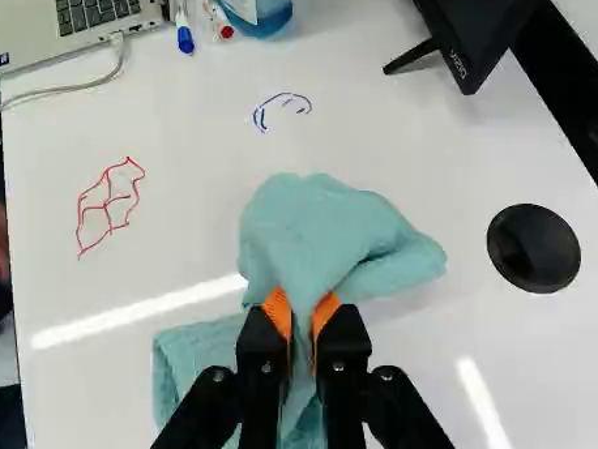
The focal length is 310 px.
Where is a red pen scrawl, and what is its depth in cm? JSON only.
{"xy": [106, 204], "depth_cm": 32.9}
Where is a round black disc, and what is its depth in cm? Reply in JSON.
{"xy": [533, 249], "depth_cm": 30.3}
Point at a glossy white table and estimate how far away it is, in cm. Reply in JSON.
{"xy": [439, 367], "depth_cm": 27.7}
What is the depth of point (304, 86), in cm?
36.1
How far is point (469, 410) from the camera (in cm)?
26.7
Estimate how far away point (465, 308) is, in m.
0.291
